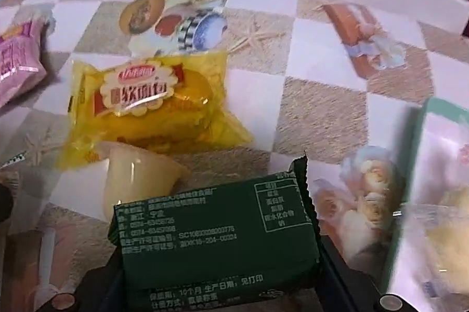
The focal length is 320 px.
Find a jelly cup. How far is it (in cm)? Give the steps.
Position in the image: (134, 178)
Edge pixels: (105, 181), (183, 174)
Size in pixels = √((183 - 105)² + (181 - 174)²) = 78 px
Actual size ≈ 3.9 cm
Distance = focal length × actual size / size in pixels = 320 × 3.9 / 78 = 16.0 cm
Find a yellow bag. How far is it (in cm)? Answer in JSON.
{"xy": [155, 106], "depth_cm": 16.2}
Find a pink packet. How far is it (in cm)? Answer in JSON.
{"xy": [10, 64], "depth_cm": 20.1}
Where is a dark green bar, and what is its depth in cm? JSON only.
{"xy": [218, 246], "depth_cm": 10.1}
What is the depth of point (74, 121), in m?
0.167
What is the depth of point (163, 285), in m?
0.093
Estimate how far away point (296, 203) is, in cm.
10.9
